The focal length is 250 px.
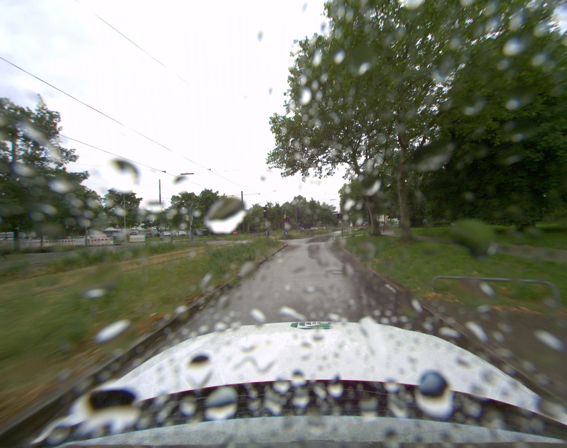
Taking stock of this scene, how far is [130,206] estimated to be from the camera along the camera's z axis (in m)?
42.6

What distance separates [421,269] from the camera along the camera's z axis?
24.2 feet

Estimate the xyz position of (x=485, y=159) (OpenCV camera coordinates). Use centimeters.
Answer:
(1464, -464, 1701)

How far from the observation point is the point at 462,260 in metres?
7.82

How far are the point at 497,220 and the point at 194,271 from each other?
62.1ft

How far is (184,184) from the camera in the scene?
1957 inches

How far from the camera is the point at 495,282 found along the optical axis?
5134 millimetres

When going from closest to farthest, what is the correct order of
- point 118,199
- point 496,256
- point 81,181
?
point 496,256 < point 81,181 < point 118,199

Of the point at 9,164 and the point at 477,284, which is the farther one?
the point at 9,164

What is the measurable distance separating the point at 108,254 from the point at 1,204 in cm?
1025

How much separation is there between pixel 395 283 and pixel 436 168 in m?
18.3

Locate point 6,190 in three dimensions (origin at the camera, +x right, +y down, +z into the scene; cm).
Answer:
(-1918, -233, 1979)

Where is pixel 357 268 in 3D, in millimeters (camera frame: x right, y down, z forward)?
(2878, 1663, 9471)

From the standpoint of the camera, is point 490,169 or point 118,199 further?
point 118,199

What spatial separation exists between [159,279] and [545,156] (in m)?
21.6

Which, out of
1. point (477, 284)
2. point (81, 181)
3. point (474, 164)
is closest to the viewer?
point (477, 284)

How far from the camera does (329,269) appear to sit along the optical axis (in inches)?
368

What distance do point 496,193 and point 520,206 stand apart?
1736 millimetres

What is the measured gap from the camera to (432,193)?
2018cm

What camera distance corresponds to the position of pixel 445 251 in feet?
32.7

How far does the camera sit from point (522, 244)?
10.7 meters

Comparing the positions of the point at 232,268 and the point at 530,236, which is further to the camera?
the point at 530,236

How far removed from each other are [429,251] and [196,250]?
55.3 ft
